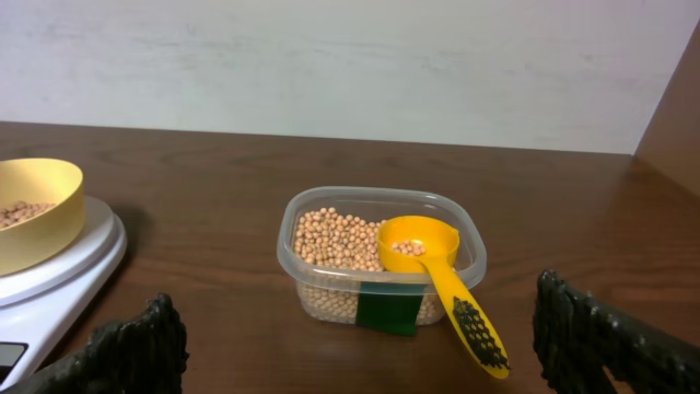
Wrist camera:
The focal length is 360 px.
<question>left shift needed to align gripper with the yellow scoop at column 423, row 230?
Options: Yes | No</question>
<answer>No</answer>
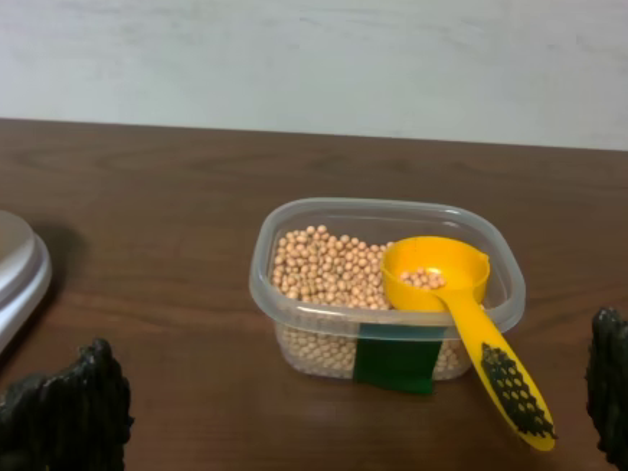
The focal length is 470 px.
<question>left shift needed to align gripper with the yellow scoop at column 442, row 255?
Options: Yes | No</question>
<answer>No</answer>
